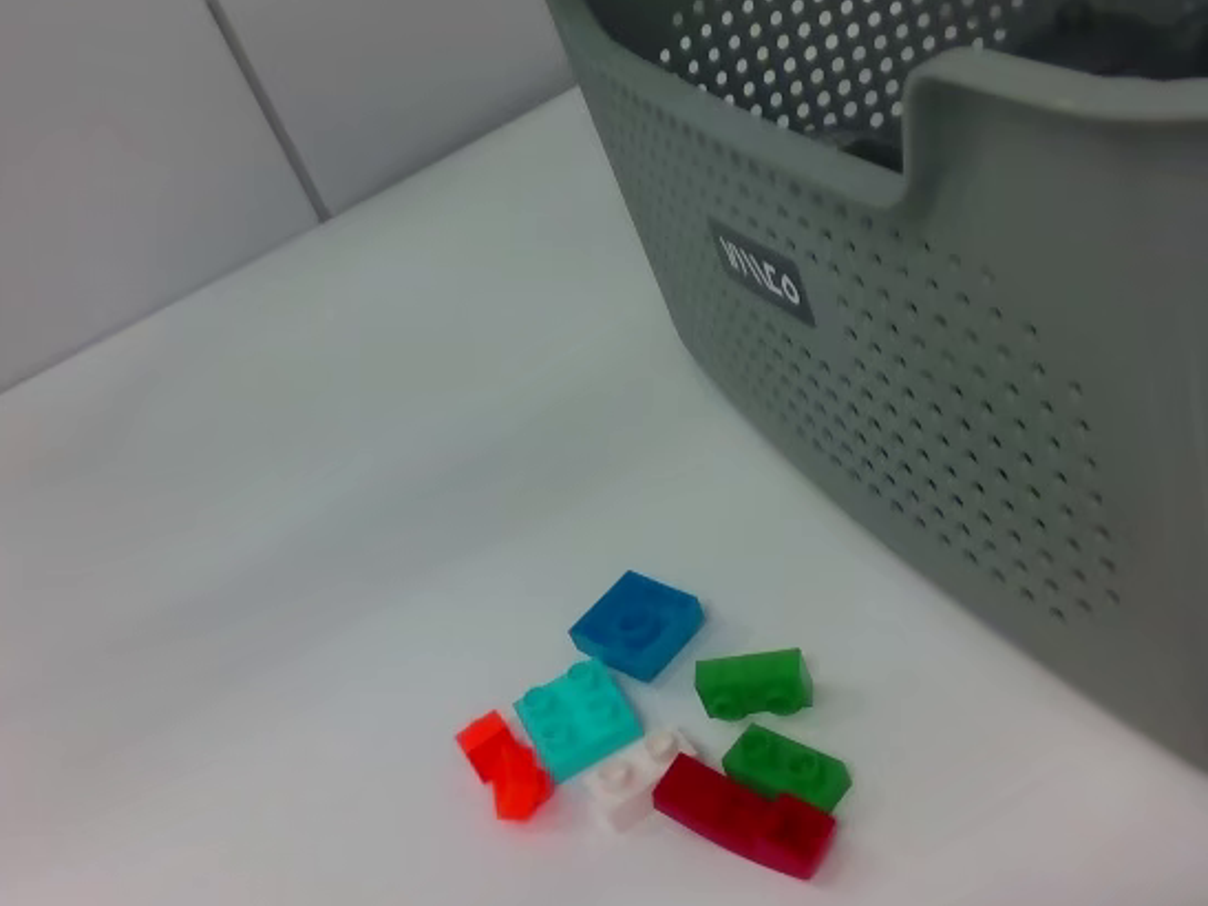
Viewing this photo the right way up, on which side of the teal block at (577, 717) does the red block at (782, 834) appear: left or right?
Answer: Right
Does a push to the left in the image carry the teal block at (577, 717) away from or toward the red block at (782, 834)?
Answer: Away from
